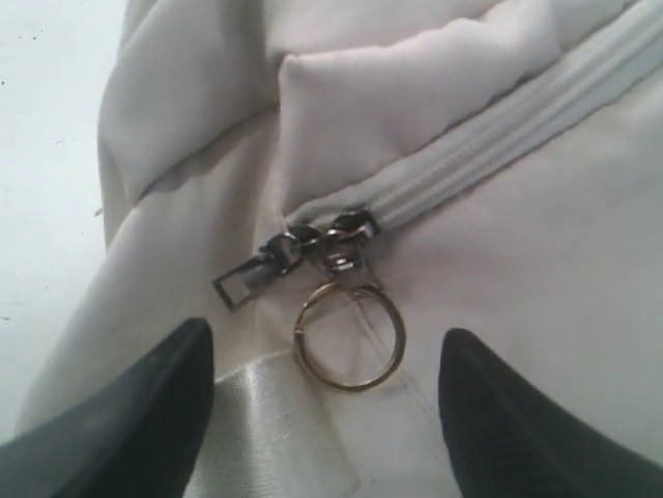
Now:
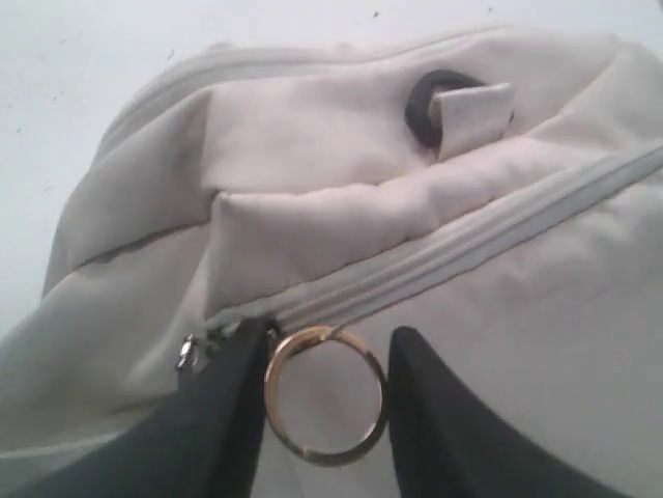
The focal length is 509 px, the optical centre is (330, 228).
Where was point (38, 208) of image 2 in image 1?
[42, 168]
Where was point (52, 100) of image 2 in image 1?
[24, 39]
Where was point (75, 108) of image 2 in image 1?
[54, 44]
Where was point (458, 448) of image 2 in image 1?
on the gripper
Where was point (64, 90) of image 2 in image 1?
[36, 25]
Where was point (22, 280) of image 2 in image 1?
[45, 255]
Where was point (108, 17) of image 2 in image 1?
out of view
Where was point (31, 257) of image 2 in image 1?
[49, 227]
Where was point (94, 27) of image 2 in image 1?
out of view
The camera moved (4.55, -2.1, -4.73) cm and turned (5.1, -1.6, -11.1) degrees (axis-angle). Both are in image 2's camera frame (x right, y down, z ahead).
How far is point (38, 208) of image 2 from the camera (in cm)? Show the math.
Match in image 1: (42, 168)
Lens distortion: small
Corrected for the turn = (42, 168) rotated by (-5.1, 1.6, 11.1) degrees = (76, 162)
Shift in y = 162 - 208 = -46 px
Pixels from centre = 162 - 228 = -66 px
Depth = (focal length * move down - pixels from centre * move ahead) / shift = (509 * (-2.1) - (-66) * (-4.73)) / (-46) = (-1068.9 - 312.18) / (-46) = -1381.08 / (-46) = 30.0 cm
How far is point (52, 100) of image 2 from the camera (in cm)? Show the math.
Match in image 1: (24, 39)
Lens distortion: small
Corrected for the turn = (24, 39) rotated by (-5.1, 1.6, 11.1) degrees = (88, 40)
Shift in y = 40 - 100 = -60 px
Pixels from centre = 40 - 228 = -188 px
Depth = (focal length * move down - pixels from centre * move ahead) / shift = (509 * (-2.1) - (-188) * (-4.73)) / (-60) = (-1068.9 - 889.24) / (-60) = -1958.14 / (-60) = 32.6 cm
